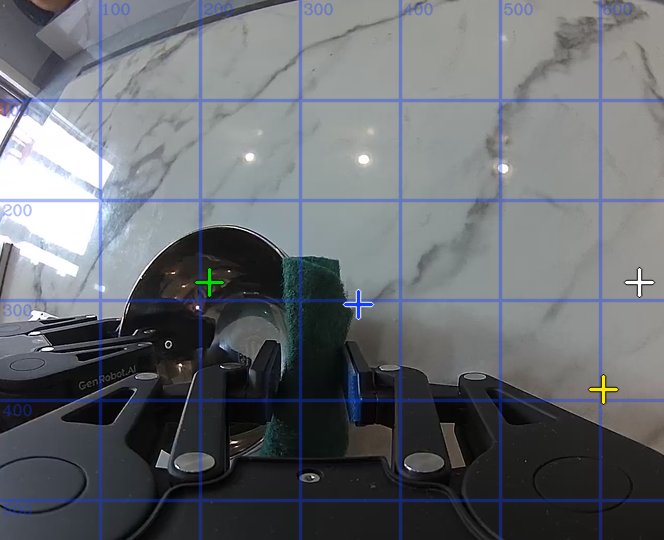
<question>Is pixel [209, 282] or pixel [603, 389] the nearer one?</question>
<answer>pixel [603, 389]</answer>
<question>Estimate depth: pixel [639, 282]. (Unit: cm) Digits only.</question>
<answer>18.8</answer>
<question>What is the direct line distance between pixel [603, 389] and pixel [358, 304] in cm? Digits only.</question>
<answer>16.5</answer>
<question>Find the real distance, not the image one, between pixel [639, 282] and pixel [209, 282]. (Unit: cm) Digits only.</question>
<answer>27.5</answer>
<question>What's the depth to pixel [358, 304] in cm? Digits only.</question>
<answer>25.0</answer>
